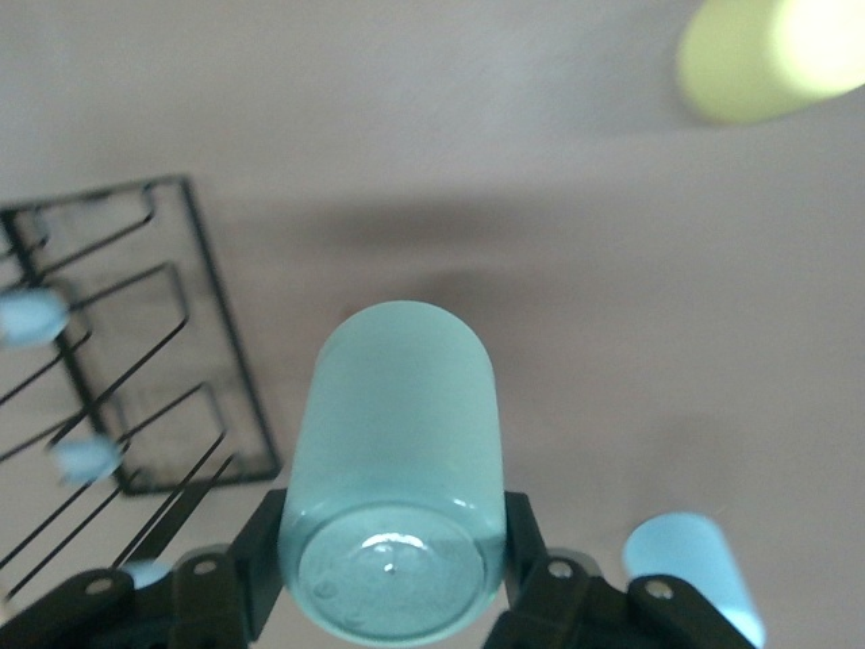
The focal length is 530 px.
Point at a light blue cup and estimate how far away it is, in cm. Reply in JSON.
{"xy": [392, 534], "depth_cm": 12.7}
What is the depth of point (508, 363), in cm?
36.4
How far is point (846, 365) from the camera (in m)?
0.349
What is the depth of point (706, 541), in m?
0.372
